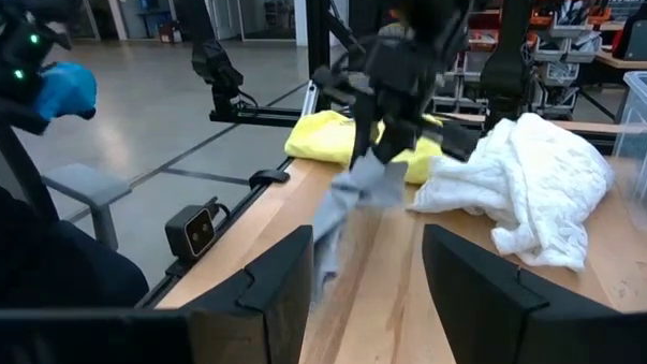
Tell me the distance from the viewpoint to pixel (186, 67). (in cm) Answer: 536.3 centimetres
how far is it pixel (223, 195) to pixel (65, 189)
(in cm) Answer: 133.2 centimetres
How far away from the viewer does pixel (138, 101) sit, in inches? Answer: 163.0 inches
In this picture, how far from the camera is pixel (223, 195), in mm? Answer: 2191 millimetres
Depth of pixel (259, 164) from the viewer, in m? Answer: 2.568 metres
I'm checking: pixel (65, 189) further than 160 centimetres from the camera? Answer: no
